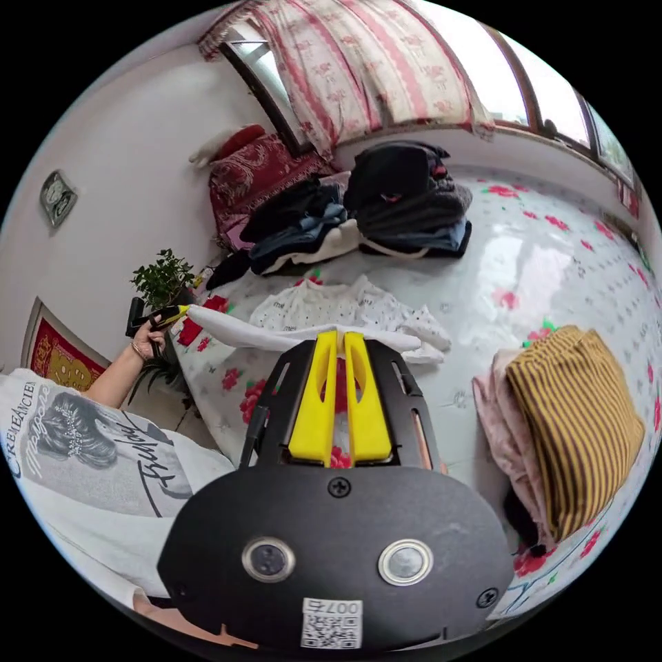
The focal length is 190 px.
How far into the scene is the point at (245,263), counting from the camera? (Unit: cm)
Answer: about 116.9 cm
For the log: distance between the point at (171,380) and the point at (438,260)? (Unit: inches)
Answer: about 85.0 in
